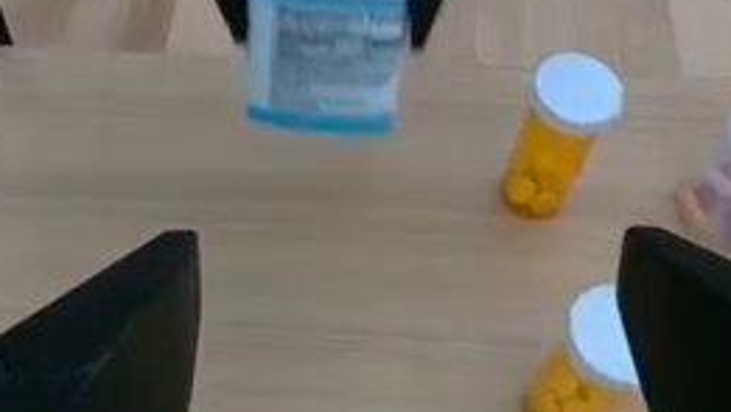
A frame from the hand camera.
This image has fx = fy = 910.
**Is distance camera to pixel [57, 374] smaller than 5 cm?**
no

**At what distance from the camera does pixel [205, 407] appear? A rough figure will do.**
about 28 cm

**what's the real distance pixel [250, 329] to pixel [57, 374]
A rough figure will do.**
about 22 cm

